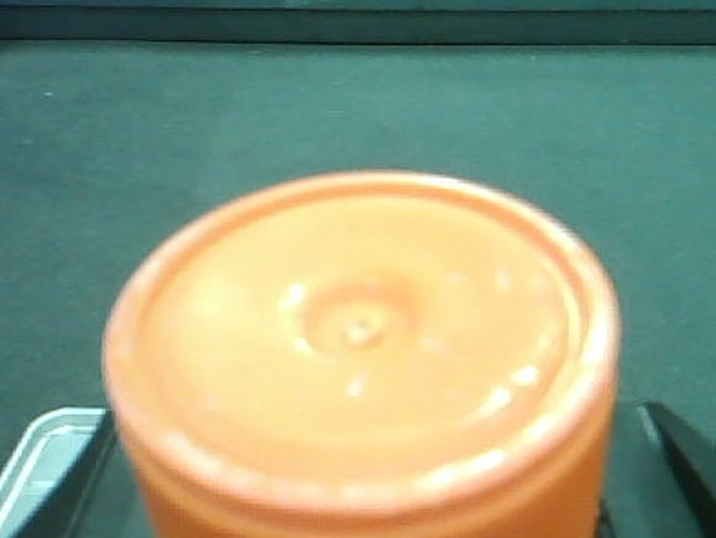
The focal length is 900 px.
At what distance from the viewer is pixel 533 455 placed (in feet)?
0.23

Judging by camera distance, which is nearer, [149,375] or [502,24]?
[149,375]

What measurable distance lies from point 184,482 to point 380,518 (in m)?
0.01

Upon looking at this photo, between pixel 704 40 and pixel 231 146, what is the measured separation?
1.809 ft

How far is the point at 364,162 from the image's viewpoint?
2.448ft

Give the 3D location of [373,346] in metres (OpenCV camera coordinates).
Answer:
(0.001, 0.007, 0.077)

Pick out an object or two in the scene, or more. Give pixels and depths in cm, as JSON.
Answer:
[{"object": "orange capacitor", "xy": [364, 415], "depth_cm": 7.2}]

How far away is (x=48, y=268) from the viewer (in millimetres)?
635

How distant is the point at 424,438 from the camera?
71 mm

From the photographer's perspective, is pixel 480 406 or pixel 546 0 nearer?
pixel 480 406

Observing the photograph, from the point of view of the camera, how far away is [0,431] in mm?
496

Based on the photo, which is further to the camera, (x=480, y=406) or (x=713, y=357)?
(x=713, y=357)

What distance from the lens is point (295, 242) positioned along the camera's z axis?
0.09 m

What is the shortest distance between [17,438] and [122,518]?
0.44m

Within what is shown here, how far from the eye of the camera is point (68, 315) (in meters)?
0.59

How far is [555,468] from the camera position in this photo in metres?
0.07

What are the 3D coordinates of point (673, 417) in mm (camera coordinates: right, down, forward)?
(34, 16, 98)

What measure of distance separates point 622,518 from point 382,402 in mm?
29
